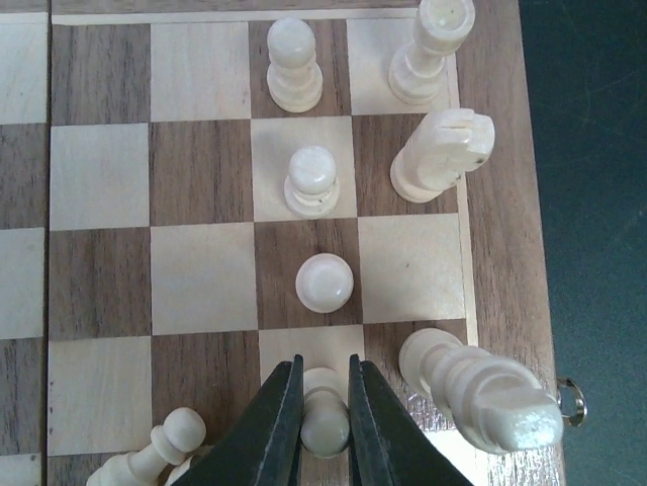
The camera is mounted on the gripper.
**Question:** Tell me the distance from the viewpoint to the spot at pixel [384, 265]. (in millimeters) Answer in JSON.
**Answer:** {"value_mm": 114}

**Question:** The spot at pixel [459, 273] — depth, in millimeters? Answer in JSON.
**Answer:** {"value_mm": 115}

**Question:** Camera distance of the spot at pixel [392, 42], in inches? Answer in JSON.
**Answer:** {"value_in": 4.7}

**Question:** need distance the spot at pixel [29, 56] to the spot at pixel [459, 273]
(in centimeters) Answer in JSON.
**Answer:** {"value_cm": 14.1}

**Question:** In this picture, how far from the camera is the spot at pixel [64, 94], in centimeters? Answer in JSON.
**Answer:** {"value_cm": 11.5}

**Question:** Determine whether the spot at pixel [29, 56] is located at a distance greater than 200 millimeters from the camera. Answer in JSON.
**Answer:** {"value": false}

